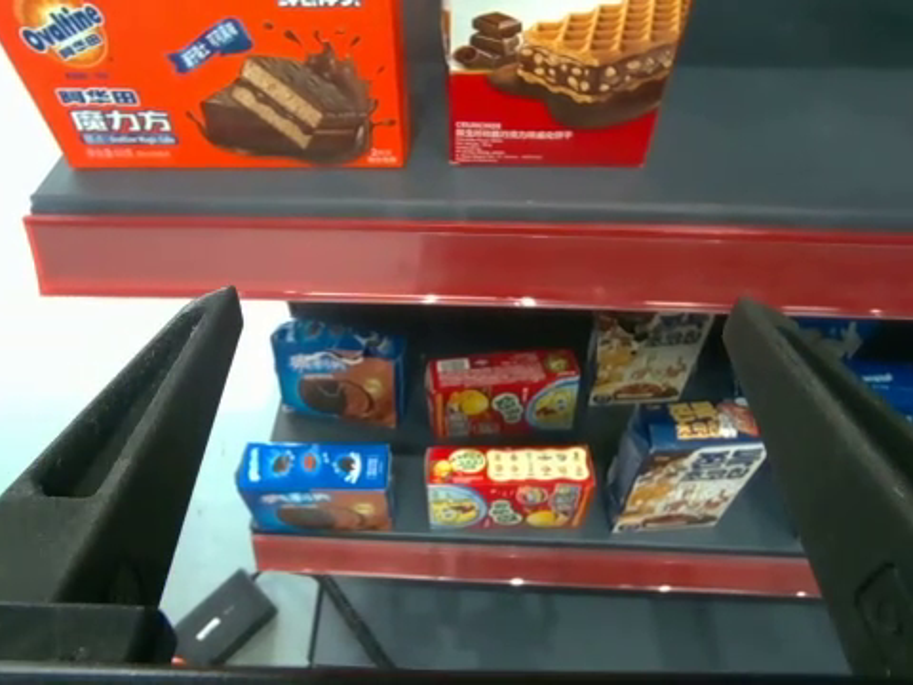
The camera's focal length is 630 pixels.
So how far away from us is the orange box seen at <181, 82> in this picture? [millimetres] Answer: 275 mm
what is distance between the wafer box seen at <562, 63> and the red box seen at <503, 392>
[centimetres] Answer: 35.7 cm
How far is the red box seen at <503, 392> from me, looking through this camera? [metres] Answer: 0.583 m
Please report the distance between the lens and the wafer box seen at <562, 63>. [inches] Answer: 10.4 in
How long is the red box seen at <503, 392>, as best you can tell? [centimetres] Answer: 13.7 cm
